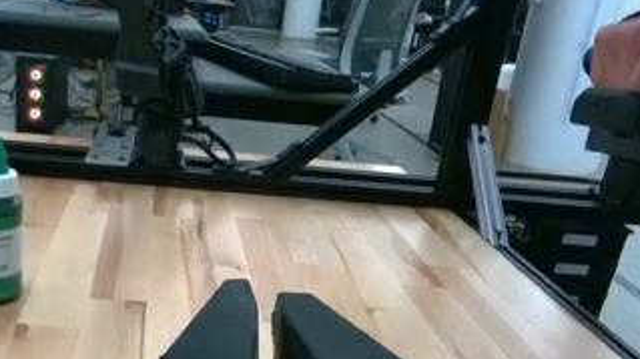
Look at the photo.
what is distance of pixel (x=253, y=277) to the camera
(Unit: cm) Number only.

56.2

How much distance separates the camera from pixel (x=326, y=143) in cm? Number only.

80.5

Find the depth of pixel (x=177, y=153). (Unit: cm) Number only.

76.3

What's the 3D distance pixel (x=293, y=167) to pixel (x=177, y=153) in cm? Number only.

14.4

What distance is pixel (x=293, y=167) from the camera at in cm? Number only.

80.7

